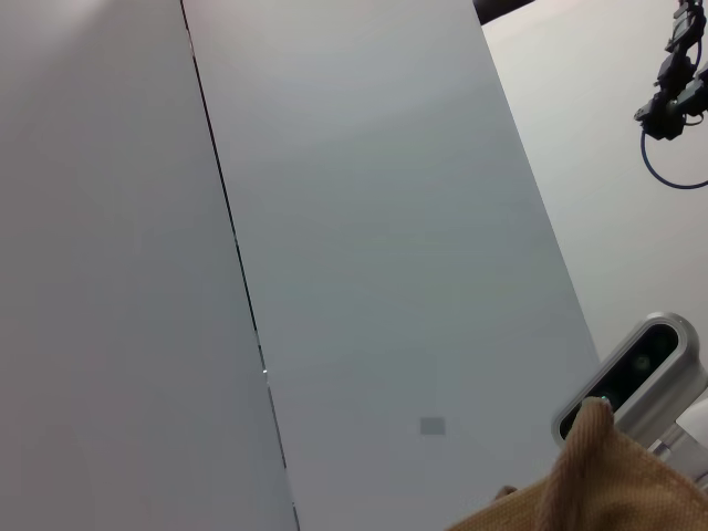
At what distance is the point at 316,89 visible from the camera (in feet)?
2.911

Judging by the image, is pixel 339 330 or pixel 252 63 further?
pixel 252 63

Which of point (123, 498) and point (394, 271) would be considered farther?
point (394, 271)

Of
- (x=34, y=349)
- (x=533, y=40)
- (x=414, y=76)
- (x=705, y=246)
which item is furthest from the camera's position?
(x=533, y=40)

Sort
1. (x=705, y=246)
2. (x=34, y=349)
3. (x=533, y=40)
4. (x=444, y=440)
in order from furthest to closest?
(x=533, y=40), (x=705, y=246), (x=444, y=440), (x=34, y=349)

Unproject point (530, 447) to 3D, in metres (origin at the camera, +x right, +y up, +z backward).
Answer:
(0.192, -0.187, -0.709)

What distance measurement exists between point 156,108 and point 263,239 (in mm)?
209

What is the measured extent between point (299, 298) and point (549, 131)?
4.110ft

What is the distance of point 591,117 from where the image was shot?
1814mm

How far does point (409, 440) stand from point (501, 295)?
19.2 centimetres

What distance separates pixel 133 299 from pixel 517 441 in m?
0.425

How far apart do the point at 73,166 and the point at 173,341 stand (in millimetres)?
204

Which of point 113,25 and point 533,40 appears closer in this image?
point 113,25

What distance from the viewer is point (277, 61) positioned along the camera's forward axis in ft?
3.015

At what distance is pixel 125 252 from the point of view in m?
0.702

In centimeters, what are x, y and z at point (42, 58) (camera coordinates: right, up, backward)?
(-31.2, 21.7, -69.9)

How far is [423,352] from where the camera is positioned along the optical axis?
77.1 centimetres

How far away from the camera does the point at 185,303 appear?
756 mm

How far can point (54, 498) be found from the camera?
528mm

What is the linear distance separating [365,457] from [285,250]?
27.4cm

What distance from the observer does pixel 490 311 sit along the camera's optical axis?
0.751 metres

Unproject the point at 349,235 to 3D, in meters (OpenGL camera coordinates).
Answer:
(0.003, 0.042, -0.833)

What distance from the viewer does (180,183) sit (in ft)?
2.737
